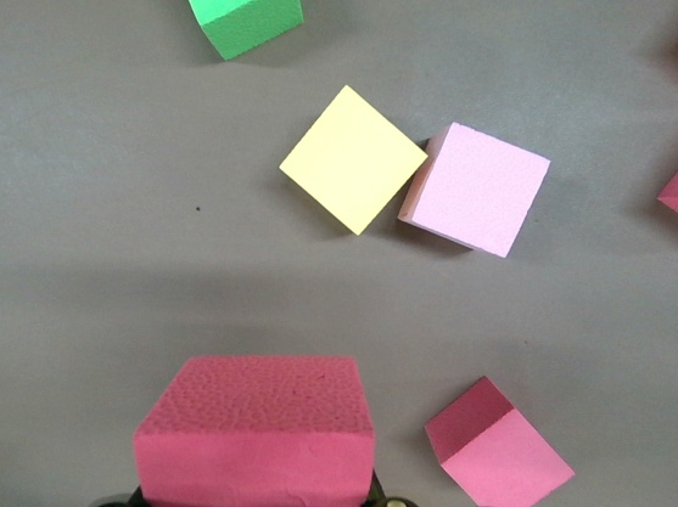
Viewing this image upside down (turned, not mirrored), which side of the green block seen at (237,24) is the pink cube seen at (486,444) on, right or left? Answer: Left
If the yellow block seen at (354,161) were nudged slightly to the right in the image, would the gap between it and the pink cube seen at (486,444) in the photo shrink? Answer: Yes
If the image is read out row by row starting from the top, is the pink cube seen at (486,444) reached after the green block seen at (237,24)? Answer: Yes
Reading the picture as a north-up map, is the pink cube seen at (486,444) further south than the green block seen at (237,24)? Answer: Yes
